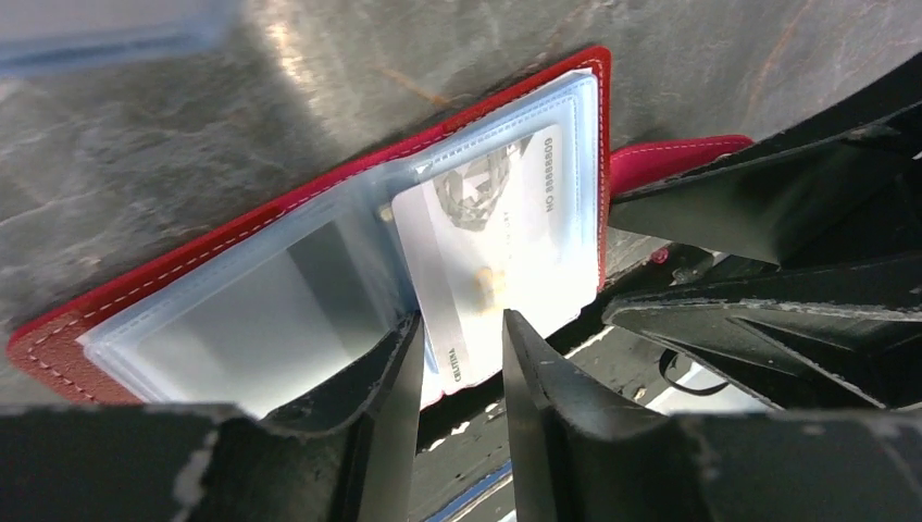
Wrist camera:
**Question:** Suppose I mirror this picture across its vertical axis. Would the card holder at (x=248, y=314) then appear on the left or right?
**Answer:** right

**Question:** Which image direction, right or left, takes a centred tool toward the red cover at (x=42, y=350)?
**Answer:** left

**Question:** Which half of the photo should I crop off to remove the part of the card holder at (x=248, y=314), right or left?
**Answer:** left

